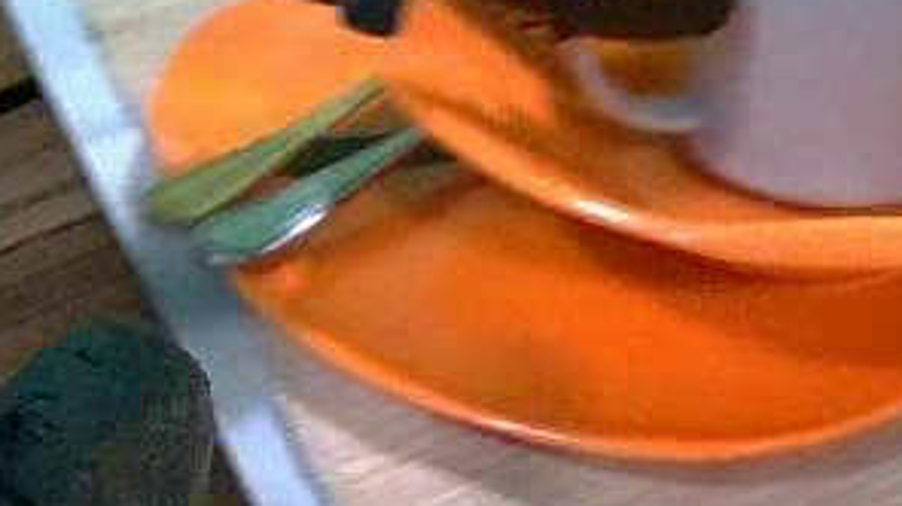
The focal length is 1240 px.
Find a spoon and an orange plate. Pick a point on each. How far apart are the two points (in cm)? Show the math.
Spoon: pixel (248, 230), depth ≈ 28.7 cm
Orange plate: pixel (519, 321), depth ≈ 27.6 cm
Offset across the image ≈ 6.7 cm
Depth offset = 28.7 - 27.6 = 1.1 cm
Straight-line distance = √(offset across the image² + depth offset²) = √(6.7² + 1.1²) = 6.8 cm
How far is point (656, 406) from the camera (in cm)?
25.1
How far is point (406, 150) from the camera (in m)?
0.308
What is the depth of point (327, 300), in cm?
28.4
